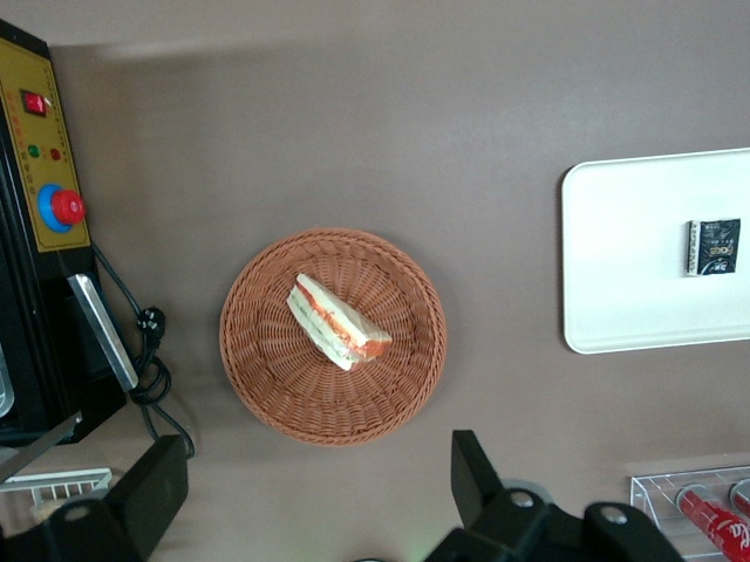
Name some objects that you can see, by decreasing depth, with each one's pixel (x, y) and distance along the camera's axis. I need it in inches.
1. white plastic basket: [25, 500]; 26.9 in
2. white tray: [626, 286]; 24.9 in
3. round wicker basket: [268, 360]; 24.8 in
4. red soda can: [730, 533]; 23.9 in
5. small black packet: [713, 245]; 23.6 in
6. wrapped sandwich: [347, 337]; 20.3 in

